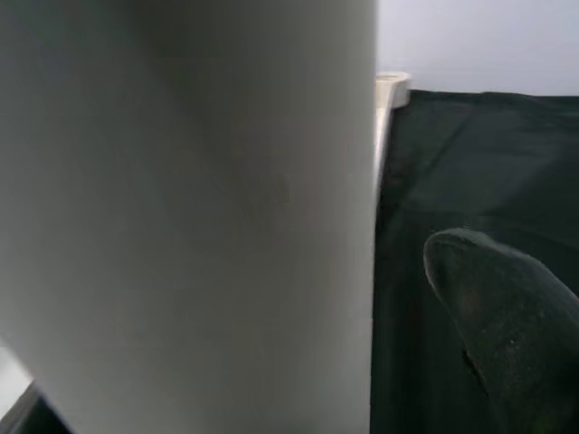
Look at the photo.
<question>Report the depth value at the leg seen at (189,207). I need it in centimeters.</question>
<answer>The leg seen at (189,207) sits about 5.0 centimeters away.</answer>
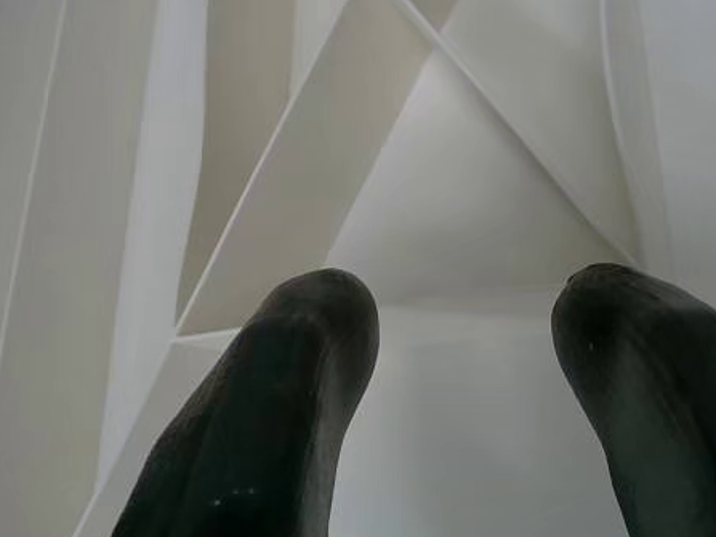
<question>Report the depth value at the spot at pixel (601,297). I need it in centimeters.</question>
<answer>The spot at pixel (601,297) sits about 8.5 centimeters away.</answer>
